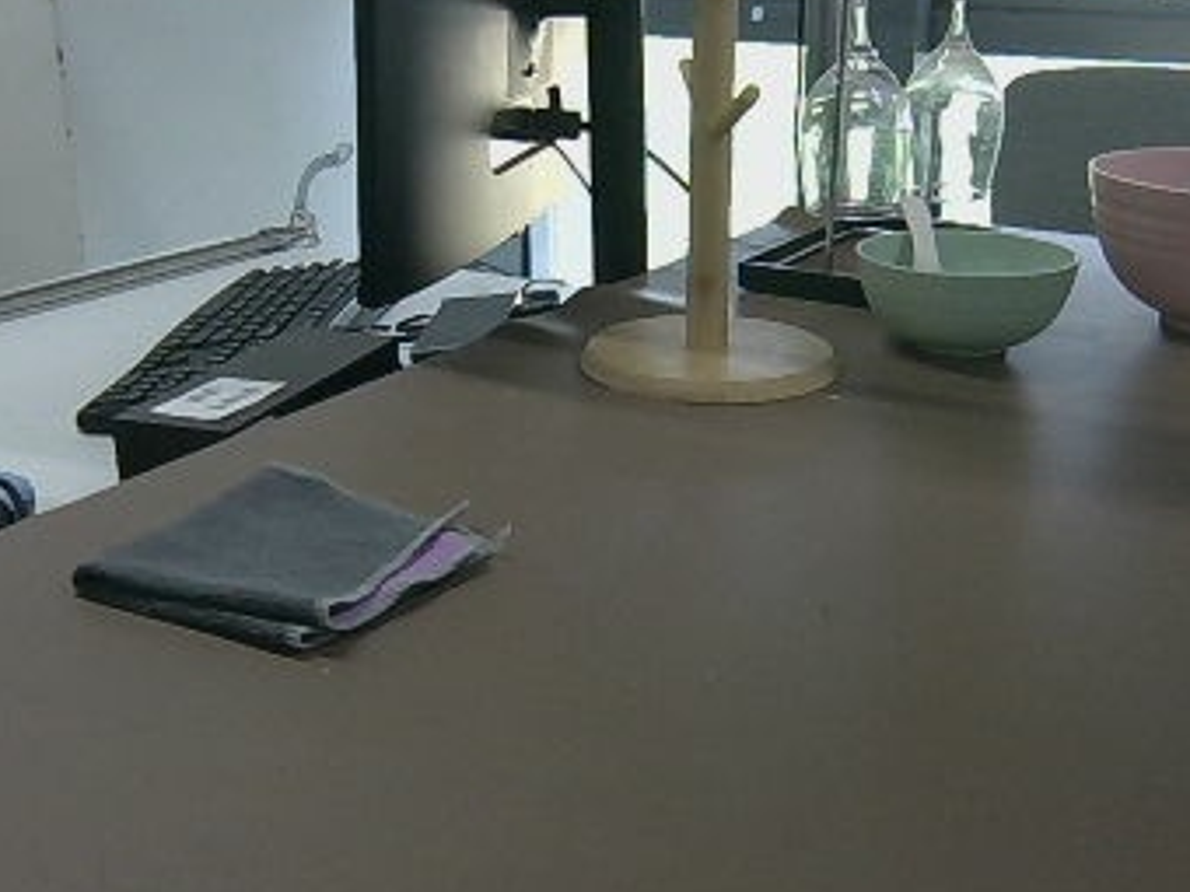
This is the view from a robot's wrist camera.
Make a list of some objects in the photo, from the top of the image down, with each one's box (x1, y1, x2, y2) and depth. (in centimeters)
1. green bowl: [858, 224, 1078, 357], 93.1 cm
2. black keyboard: [77, 259, 357, 434], 134.7 cm
3. gray folded cloth: [74, 465, 497, 651], 63.9 cm

